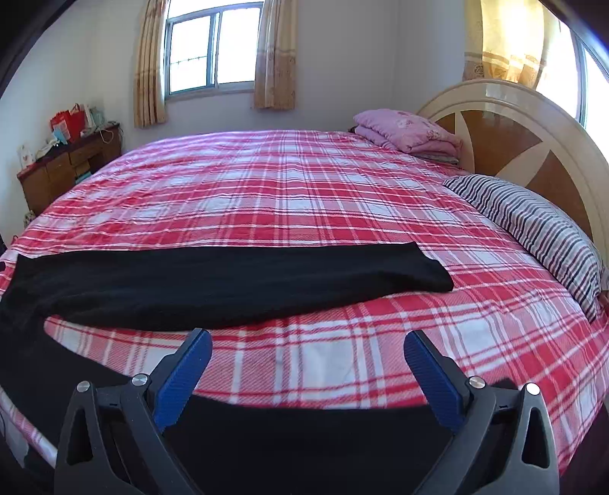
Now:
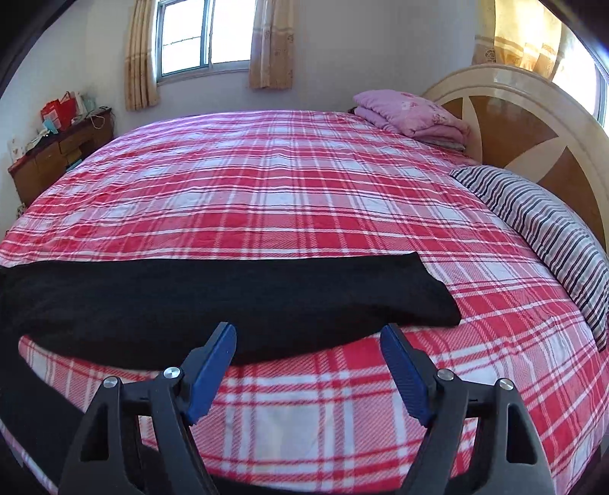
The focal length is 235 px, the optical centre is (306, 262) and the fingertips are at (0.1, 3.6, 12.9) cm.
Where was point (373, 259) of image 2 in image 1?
[380, 247]
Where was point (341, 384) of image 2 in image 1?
[366, 325]
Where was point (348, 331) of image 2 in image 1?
[366, 292]
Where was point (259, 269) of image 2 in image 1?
[290, 253]
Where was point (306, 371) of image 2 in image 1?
[339, 318]
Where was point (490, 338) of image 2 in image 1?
[480, 300]
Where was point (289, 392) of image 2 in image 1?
[328, 332]
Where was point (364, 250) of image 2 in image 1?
[372, 241]
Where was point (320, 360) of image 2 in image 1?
[348, 311]
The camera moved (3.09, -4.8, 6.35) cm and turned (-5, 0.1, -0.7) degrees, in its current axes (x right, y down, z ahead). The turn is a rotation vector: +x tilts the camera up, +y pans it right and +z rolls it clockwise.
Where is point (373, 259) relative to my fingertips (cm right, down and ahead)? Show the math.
In image 1: (380, 247)
Lens distortion: small
Corrected for the turn = (380, 247) rotated by (5, -0.1, 0.7) degrees = (381, 227)
Parallax in y = 227 - 259 = -32 px
Pixels from centre = 227 - 262 = -35 px
Depth = (focal length * move down - pixels from centre * move ahead) / parallax = (235 * (-4.8) - (-35) * 6.35) / (-32) = (-1128 - (-222.25)) / (-32) = -905.75 / (-32) = 28.3 cm
Right of the camera: about 8.4 cm
Down from the camera: about -0.3 cm
From the fingertips = (right, down, depth) - fingertips = (8.4, -0.3, 28.3) - (0.1, 3.6, 12.9) = (8.3, -3.9, 15.4) cm
If I closed now, would that point be between the fingertips? no
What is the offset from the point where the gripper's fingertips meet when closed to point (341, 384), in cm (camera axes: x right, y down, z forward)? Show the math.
In image 1: (366, 325)
Lens distortion: too large to triangulate
Estimated depth: about 15.6 cm
Right of the camera: about 2.6 cm
Down from the camera: about 9.0 cm
From the fingertips = (right, down, depth) - fingertips = (2.6, 9.0, 15.6) - (0.1, 3.6, 12.9) = (2.5, 5.4, 2.7) cm
If I closed now, would that point be between the fingertips? no
